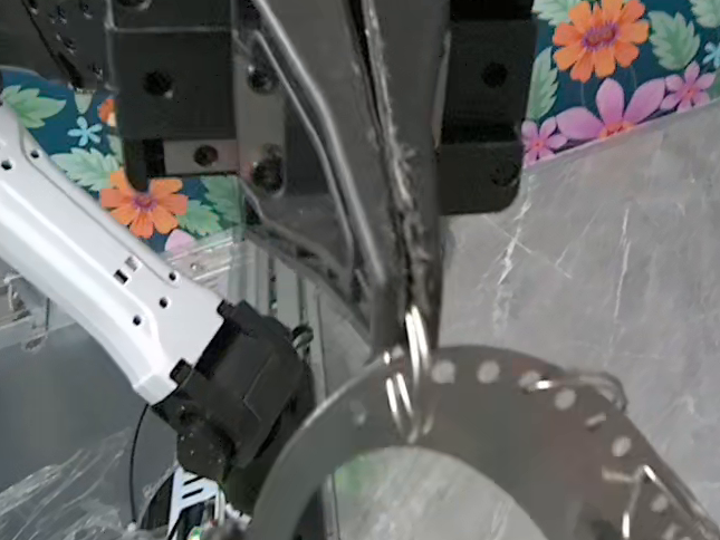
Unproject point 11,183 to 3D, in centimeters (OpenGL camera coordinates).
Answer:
(-20.1, 5.1, -45.0)

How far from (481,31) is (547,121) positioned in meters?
0.67

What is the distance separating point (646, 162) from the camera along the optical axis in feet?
2.31

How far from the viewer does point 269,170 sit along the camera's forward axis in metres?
0.16

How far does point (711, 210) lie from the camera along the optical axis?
638mm

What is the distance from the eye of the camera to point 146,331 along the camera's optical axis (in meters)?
0.47

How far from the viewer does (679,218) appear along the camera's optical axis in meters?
0.65

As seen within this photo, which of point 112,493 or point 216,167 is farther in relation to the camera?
point 112,493

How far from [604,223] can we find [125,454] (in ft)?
1.46

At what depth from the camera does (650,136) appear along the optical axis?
72.9 cm

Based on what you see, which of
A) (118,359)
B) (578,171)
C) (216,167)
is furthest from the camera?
(578,171)

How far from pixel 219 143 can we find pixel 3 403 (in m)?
0.66

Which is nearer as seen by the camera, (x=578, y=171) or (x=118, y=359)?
(x=118, y=359)

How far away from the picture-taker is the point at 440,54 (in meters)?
0.14

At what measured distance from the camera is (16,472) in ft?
2.25

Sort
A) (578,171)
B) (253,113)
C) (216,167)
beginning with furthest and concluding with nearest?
(578,171) > (216,167) > (253,113)

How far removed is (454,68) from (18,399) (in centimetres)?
67.8

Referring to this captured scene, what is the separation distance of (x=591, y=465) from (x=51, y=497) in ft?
2.03

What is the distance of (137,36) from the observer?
0.519 feet

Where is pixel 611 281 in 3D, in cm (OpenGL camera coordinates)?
(21.0, -0.5, -62.3)

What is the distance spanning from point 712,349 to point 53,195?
1.502ft

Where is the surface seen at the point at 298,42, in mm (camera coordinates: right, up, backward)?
(-10, 38, -130)
